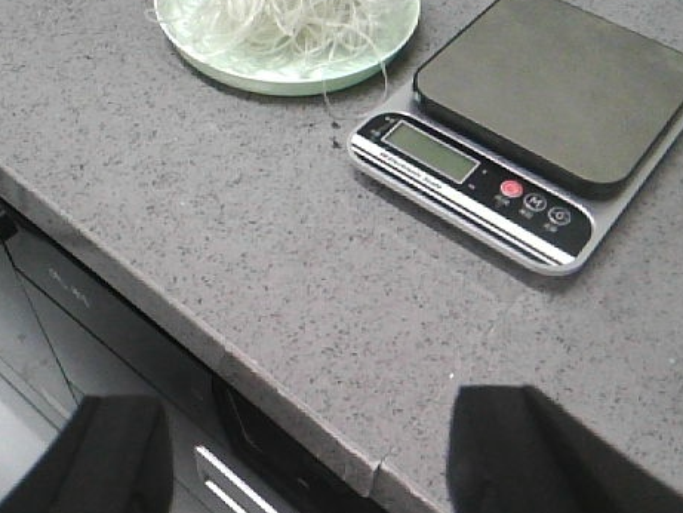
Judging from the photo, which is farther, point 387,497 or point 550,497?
point 387,497

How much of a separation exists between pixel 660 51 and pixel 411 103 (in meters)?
0.163

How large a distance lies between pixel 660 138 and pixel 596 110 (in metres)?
0.039

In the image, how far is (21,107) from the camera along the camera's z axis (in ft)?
1.476

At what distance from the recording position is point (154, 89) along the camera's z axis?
1.544ft

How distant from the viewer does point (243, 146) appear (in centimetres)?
44.6

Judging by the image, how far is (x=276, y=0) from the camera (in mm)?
460

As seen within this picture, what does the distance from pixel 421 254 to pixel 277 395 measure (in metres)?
0.115

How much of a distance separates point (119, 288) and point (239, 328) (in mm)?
88

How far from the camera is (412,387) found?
1.175ft

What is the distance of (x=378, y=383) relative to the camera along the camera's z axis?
1.173 ft

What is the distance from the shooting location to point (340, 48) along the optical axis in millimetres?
483

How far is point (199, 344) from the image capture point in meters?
0.379

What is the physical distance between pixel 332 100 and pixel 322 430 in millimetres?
228

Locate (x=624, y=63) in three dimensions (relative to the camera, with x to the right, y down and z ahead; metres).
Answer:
(0.174, -0.120, 0.466)

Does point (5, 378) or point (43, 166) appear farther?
point (5, 378)

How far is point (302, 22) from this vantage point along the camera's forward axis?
47.1 cm

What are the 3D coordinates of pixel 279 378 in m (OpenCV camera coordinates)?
(-0.030, 0.059, 0.354)

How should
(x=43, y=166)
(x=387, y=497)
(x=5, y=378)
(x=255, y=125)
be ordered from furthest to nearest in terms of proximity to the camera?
(x=5, y=378) > (x=255, y=125) > (x=43, y=166) > (x=387, y=497)

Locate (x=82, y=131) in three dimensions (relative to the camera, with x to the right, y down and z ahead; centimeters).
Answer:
(-16.0, -7.8, 44.2)

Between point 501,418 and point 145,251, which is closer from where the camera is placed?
point 501,418

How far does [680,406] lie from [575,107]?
0.579ft

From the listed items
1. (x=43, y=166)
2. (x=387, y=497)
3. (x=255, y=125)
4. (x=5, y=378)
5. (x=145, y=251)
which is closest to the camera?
(x=387, y=497)
